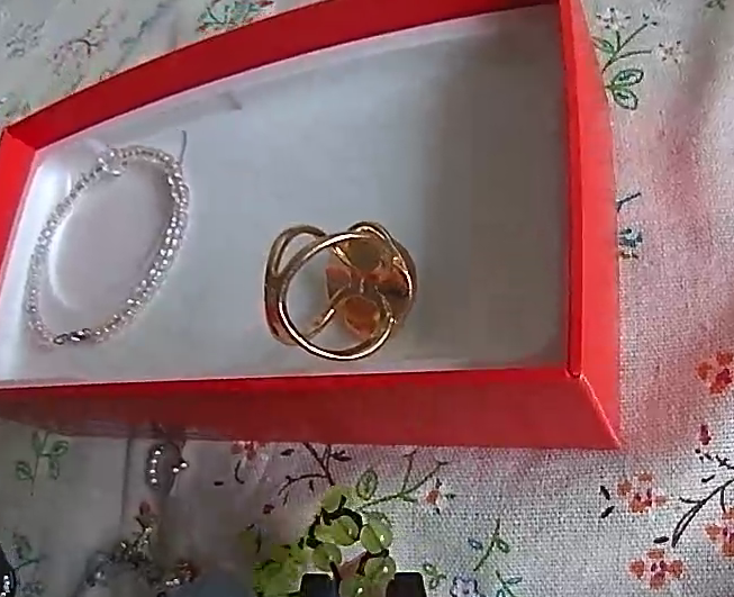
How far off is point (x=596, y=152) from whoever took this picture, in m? 0.131 meters.
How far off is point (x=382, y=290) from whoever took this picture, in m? 0.132 meters.
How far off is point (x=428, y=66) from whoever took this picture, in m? 0.150 meters.
